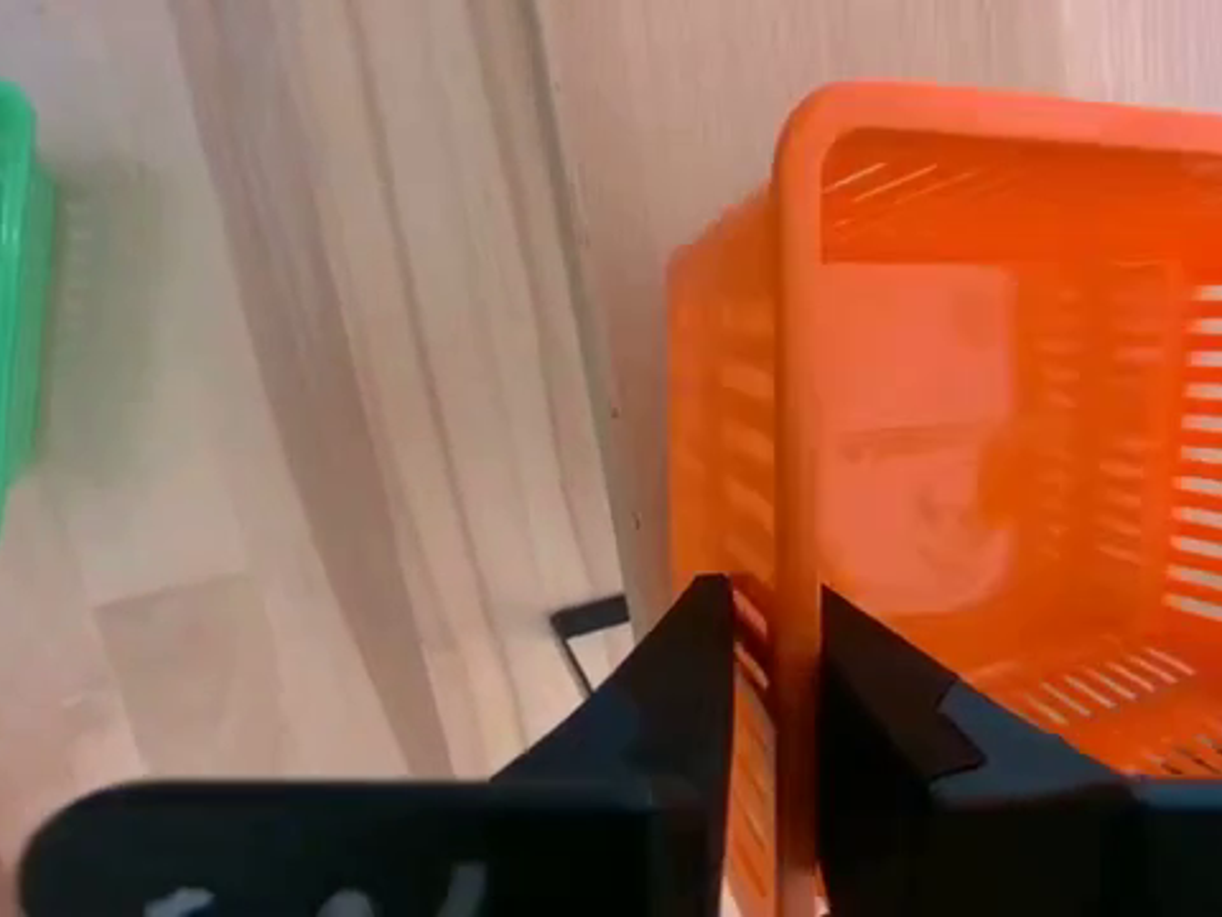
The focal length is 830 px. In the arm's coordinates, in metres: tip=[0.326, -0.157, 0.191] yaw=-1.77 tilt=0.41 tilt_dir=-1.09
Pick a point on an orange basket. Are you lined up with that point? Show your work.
Orange basket: at (1085, 340)
Where the gripper would land: (546, 459)
Offset right in the image ≈ 0.095 m
Offset up in the image ≈ 0.038 m
Image right, in the arm's axes = (cos(yaw), sin(yaw)) = (cos(-1.77), sin(-1.77)) = (-0.198, -0.980)
Image up, in the arm's axes = (-sin(yaw), cos(yaw)) = (0.980, -0.198)
Move = offset right × image right + offset up × image up = 0.095 × (-0.198, -0.980) + 0.038 × (0.980, -0.198) = (0.018, -0.101) m
New position = tip + move = (0.326, -0.157) + (0.018, -0.101) = (0.344, -0.258) m
Length of the move = √(0.018² + (-0.101)²) = 0.103 m
Lined up (within 0.02 m)? 0.103 ≥ 0.02, so no
